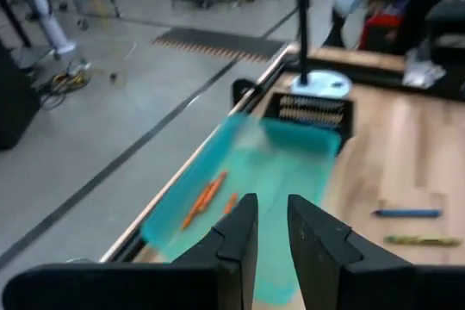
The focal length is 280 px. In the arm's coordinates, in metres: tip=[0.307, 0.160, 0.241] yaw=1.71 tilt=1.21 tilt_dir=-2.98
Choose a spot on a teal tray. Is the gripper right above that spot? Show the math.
Teal tray: at (275, 154)
Spot straight below the gripper: below the picture
Gap right in the picture ≈ 0.021 m
Gap up in the picture ≈ 0.302 m
Picture right, in the arm's axes = (cos(yaw), sin(yaw)) = (cos(1.71), sin(1.71)) = (-0.139, 0.990)
Picture up, in the arm's axes = (-sin(yaw), cos(yaw)) = (-0.990, -0.139)
Move = gap right × picture right + gap up × picture up = 0.021 × (-0.139, 0.990) + 0.302 × (-0.990, -0.139) = (-0.302, -0.021) m
New position = tip + move = (0.307, 0.160) + (-0.302, -0.021) = (0.005, 0.139) m
Length of the move = √((-0.302)² + (-0.021)²) = 0.303 m
Lined up (within 0.02 m)? 0.303 ≥ 0.02, so no
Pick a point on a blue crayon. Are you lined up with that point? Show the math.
Blue crayon: at (414, 212)
Spot straight below the gripper: below the picture
Gap right in the picture ≈ 0.205 m
Gap up in the picture ≈ 0.173 m
Picture right, in the arm's axes = (cos(yaw), sin(yaw)) = (cos(1.71), sin(1.71)) = (-0.139, 0.990)
Picture up, in the arm's axes = (-sin(yaw), cos(yaw)) = (-0.990, -0.139)
Move = gap right × picture right + gap up × picture up = 0.205 × (-0.139, 0.990) + 0.173 × (-0.990, -0.139) = (-0.200, 0.179) m
New position = tip + move = (0.307, 0.160) + (-0.200, 0.179) = (0.107, 0.339) m
Length of the move = √((-0.200)² + 0.179²) = 0.268 m
Lined up (within 0.02 m)? 0.268 ≥ 0.02, so no
